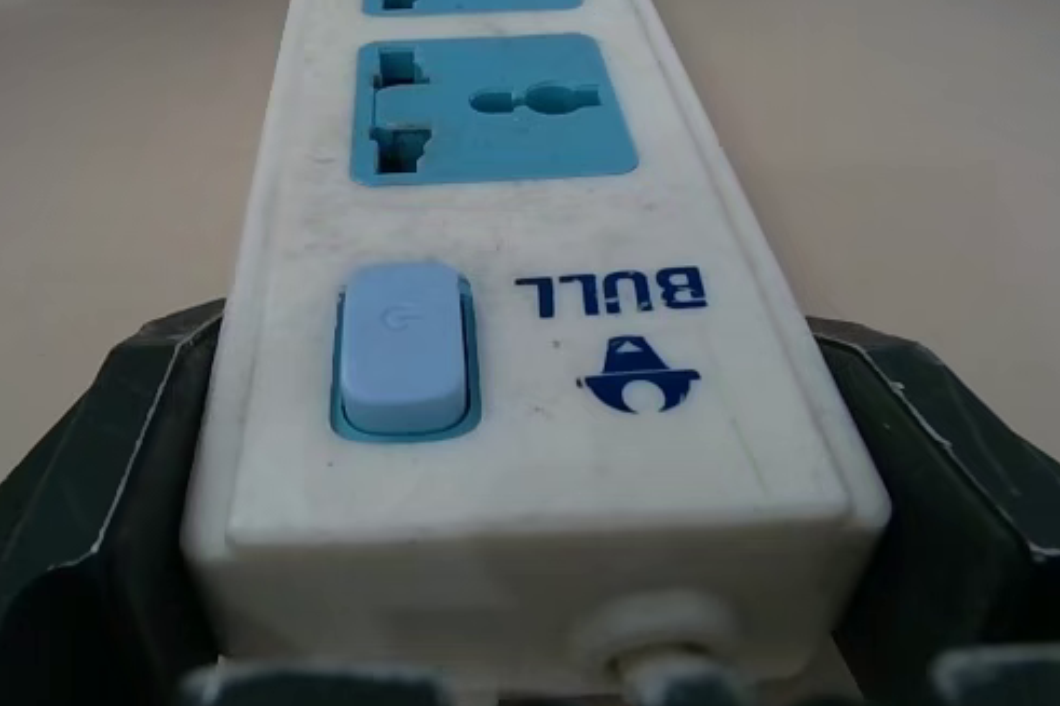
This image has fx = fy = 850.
Operator: How wide does the hand have to open to take the light blue switch? (in centimetres)
Robot: 1.2 centimetres
Operator: What distance separates the light blue switch from the camera? (in centimetres)
Robot: 7.1 centimetres
